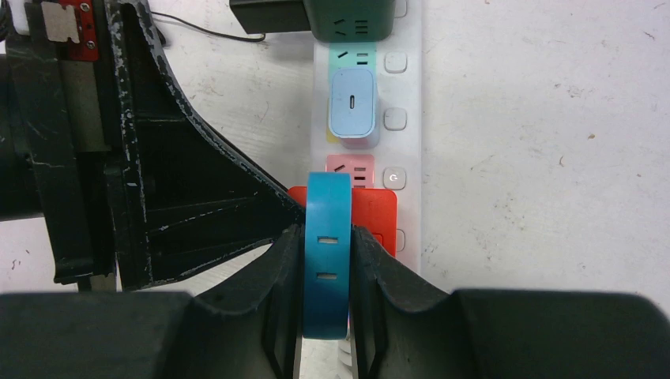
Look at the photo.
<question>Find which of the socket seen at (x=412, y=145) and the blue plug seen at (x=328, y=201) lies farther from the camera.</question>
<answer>the socket</answer>
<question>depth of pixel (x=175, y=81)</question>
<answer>roughly 111 mm</answer>
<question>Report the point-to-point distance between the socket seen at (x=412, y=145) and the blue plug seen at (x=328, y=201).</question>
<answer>roughly 133 mm</answer>
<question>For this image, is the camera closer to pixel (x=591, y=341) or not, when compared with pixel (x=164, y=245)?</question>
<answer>yes</answer>
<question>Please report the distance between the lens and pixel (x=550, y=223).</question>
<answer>roughly 252 mm</answer>
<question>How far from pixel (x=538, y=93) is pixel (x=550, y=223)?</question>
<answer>roughly 100 mm</answer>
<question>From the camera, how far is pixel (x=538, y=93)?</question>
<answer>roughly 262 mm</answer>
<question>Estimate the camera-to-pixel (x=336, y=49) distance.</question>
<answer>roughly 243 mm</answer>
